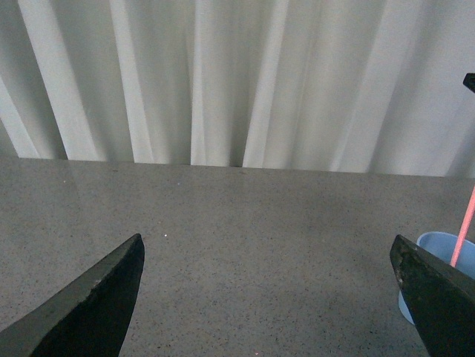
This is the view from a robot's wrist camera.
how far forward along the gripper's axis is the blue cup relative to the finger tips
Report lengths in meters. Roughly 0.192m.
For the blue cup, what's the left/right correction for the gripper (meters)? Right 0.236m.
